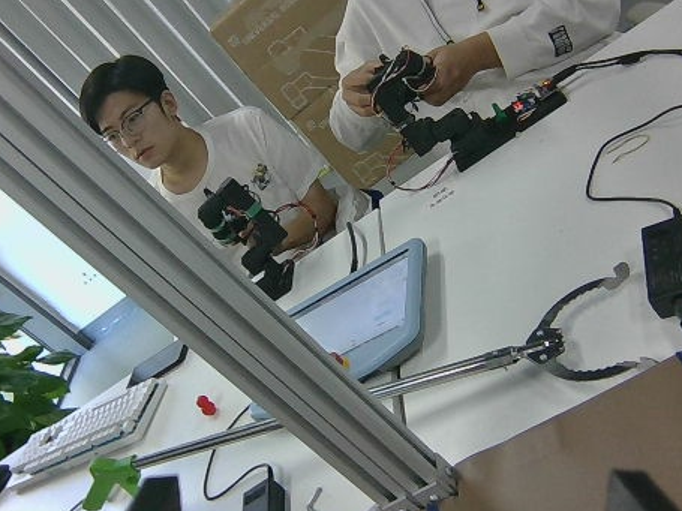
In the real scene, the surface at (x=414, y=209) and the surface at (x=474, y=104) are separated by 36.0 centimetres, point to point.
In this image, the depth of the surface at (x=414, y=209) is roughly 114.7 centimetres.
Measured point to point, the surface at (x=387, y=60) and the surface at (x=522, y=258) are 54.3 centimetres apart.
distance from the surface at (x=652, y=451) to the surface at (x=273, y=316) is roughly 29.0 centimetres
Relative to the camera, the surface at (x=546, y=41) sits at a depth of 129.4 centimetres.
